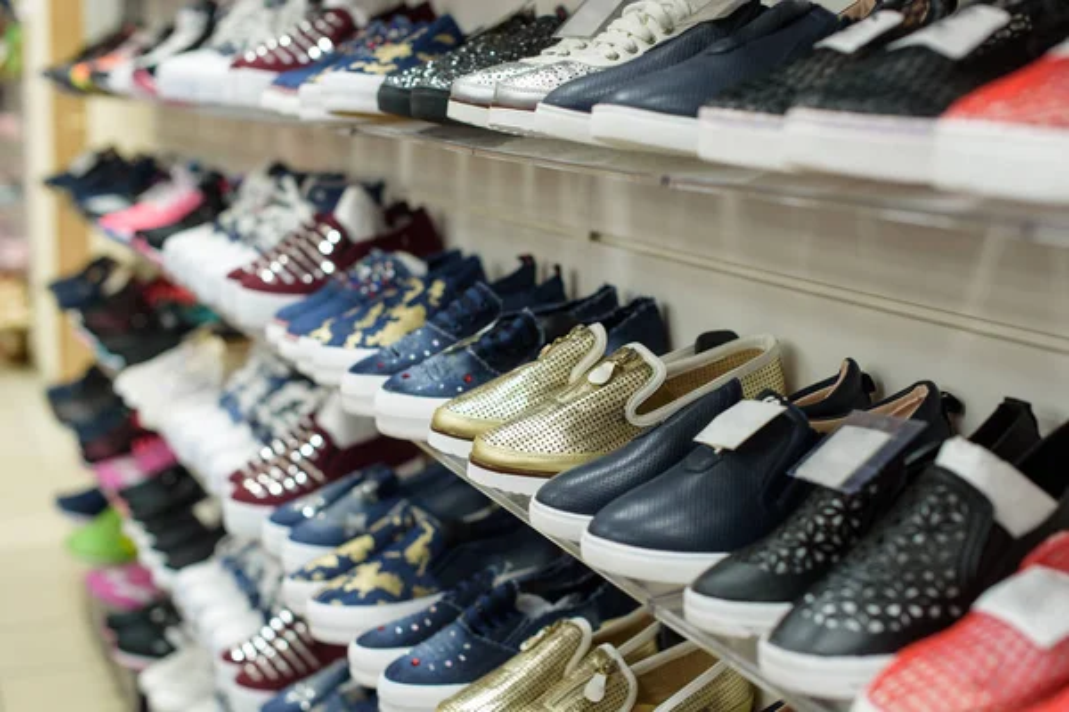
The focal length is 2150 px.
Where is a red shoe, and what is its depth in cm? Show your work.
Pixel: (303, 474)
Endpoints: (223, 509), (408, 442)
Apparent size = sqrt((408 - 223)^2 + (509 - 442)^2) = 197 px
Real size: about 18.1 cm
Depth = focal length * real size / apparent size = 2150 * 18.1 / 197 = 197.5 cm
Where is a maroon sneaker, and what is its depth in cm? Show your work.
Pixel: (319, 264)
Endpoints: (232, 299), (430, 219)
Apparent size = sqrt((430 - 232)^2 + (299 - 219)^2) = 214 px
Real size: about 19.3 cm
Depth = focal length * real size / apparent size = 2150 * 19.3 / 214 = 193.9 cm
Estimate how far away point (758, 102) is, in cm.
118.7
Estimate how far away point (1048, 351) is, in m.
1.264
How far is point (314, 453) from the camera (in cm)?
198.0
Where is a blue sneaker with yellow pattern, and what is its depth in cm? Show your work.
Pixel: (423, 572)
Endpoints: (309, 620), (531, 529)
Apparent size = sqrt((531 - 309)^2 + (620 - 529)^2) = 240 px
Real size: about 19.3 cm
Depth = focal length * real size / apparent size = 2150 * 19.3 / 240 = 172.9 cm
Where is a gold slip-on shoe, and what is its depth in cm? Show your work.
Pixel: (617, 410)
Endpoints: (467, 470), (777, 342)
Apparent size = sqrt((777 - 467)^2 + (470 - 342)^2) = 335 px
Real size: about 22.5 cm
Depth = focal length * real size / apparent size = 2150 * 22.5 / 335 = 144.4 cm
